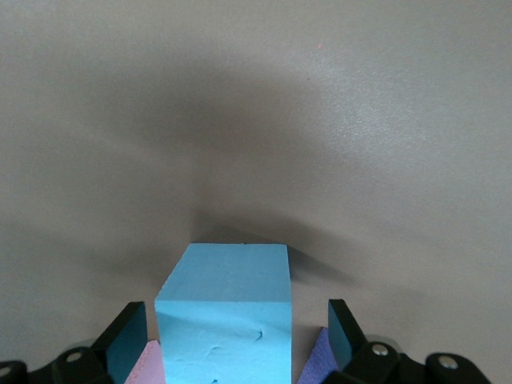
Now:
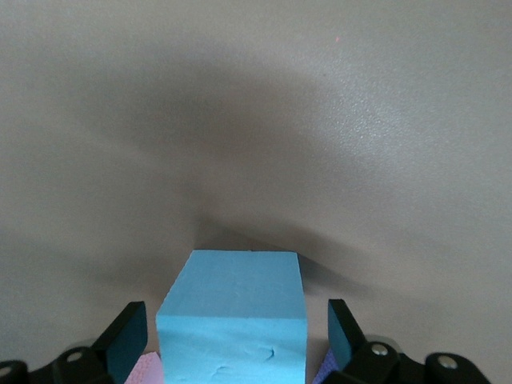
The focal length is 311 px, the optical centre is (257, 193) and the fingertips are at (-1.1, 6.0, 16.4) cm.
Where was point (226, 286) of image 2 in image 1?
[219, 275]
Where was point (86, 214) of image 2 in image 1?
[89, 211]
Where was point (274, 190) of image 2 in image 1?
[264, 186]
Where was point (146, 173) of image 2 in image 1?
[146, 172]
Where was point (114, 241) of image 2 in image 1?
[116, 235]
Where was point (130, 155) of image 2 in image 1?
[131, 156]
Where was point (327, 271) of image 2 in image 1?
[315, 262]
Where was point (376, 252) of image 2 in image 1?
[361, 243]
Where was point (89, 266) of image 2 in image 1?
[93, 260]
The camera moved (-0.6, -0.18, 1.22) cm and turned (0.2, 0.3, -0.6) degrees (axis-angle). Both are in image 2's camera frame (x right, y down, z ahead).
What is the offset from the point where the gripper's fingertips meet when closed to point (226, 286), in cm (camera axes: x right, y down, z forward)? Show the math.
In image 1: (219, 275)
Lens distortion: small, but the point shifts too little to triangulate reliably
Depth by eye: about 14.3 cm
Right of the camera = (x - centre x) * depth / focal length = (226 - 257) * 14.3 / 311 = -1.4 cm
Down from the camera = (y - centre y) * depth / focal length = (286 - 193) * 14.3 / 311 = 4.3 cm
From the fingertips = (right, down, depth) - fingertips = (-1.4, 4.3, 14.3) - (-1.1, 6.0, 16.4) = (-0.3, -1.7, -2.1) cm
Between the fingers? no
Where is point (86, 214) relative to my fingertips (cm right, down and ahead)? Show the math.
In image 1: (89, 211)
Lens distortion: small
Without the rotation = (89, 211) rotated by (-0.2, -0.3, 0.6) degrees = (87, 210)
Disparity in y = 210 - 214 = -4 px, too small to triangulate
Depth by eye: about 17.5 cm
Right of the camera: about -9.8 cm
Down from the camera: about 1.2 cm
From the fingertips = (right, down, depth) - fingertips = (-9.8, 1.2, 17.5) - (-1.1, 6.0, 16.4) = (-8.7, -4.8, 1.1) cm
Between the fingers? no
